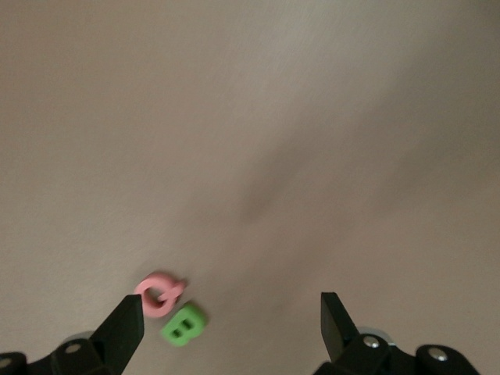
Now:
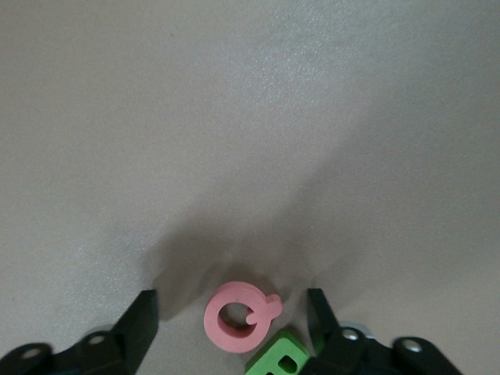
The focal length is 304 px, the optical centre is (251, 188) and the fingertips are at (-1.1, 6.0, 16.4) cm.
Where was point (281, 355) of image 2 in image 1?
[183, 319]
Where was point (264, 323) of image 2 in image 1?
[171, 299]
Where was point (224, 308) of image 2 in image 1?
[147, 290]
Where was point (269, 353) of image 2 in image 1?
[175, 317]
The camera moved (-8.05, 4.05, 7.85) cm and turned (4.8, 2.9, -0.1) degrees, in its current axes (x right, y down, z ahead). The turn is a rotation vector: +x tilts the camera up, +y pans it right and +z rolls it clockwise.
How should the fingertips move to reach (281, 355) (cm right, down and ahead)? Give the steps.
Match in image 1: (183, 319)
Lens distortion: small
With the camera's turn undone = (183, 319) rotated by (-4.8, -2.9, 0.1) degrees = (163, 352)
Disparity in x = 163 - 281 = -118 px
Pixels from centre = 163 - 251 = -88 px
Depth = (focal length · move right - pixels from centre · move ahead) / disparity = (304 · (-8.05) - (-88) · 7.85) / (-118) = (-2447.2 - (-690.8)) / (-118) = -1756.4 / (-118) = 14.9 cm
Right of the camera = (x - centre x) · depth / focal length = (281 - 251) · 14.9 / 304 = 1.5 cm
Down from the camera = (y - centre y) · depth / focal length = (355 - 188) · 14.9 / 304 = 8.2 cm
Offset = (right, down, depth) - fingertips = (1.5, 8.2, 14.9) - (-1.1, 6.0, 16.4) = (2.6, 2.2, -1.5) cm
If I closed now, would that point be between the fingertips? no
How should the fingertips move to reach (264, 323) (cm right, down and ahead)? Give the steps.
Match in image 1: (171, 299)
Lens distortion: small
With the camera's turn undone = (171, 299) rotated by (-4.8, -2.9, 0.1) degrees = (151, 331)
Disparity in x = 151 - 264 = -113 px
Pixels from centre = 151 - 251 = -100 px
Depth = (focal length · move right - pixels from centre · move ahead) / disparity = (304 · (-8.05) - (-100) · 7.85) / (-113) = (-2447.2 - (-785)) / (-113) = -1662.2 / (-113) = 14.7 cm
Right of the camera = (x - centre x) · depth / focal length = (264 - 251) · 14.7 / 304 = 0.6 cm
Down from the camera = (y - centre y) · depth / focal length = (323 - 188) · 14.7 / 304 = 6.5 cm
Offset = (right, down, depth) - fingertips = (0.6, 6.5, 14.7) - (-1.1, 6.0, 16.4) = (1.7, 0.5, -1.7) cm
If I closed now, would that point be between the fingertips? yes
